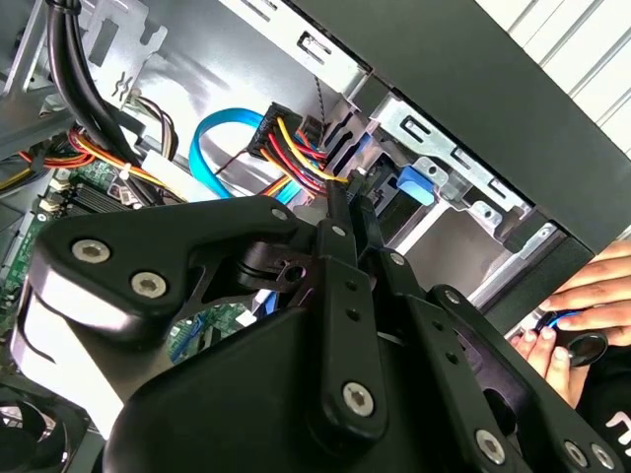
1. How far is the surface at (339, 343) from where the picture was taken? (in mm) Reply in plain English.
The surface at (339, 343) has a depth from the camera of 74 millimetres.
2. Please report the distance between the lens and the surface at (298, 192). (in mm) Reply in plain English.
Along the camera's viewing axis, the surface at (298, 192) is 251 millimetres out.
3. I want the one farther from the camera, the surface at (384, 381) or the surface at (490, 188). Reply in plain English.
Between the surface at (384, 381) and the surface at (490, 188), the one lying at greater depth is the surface at (490, 188).
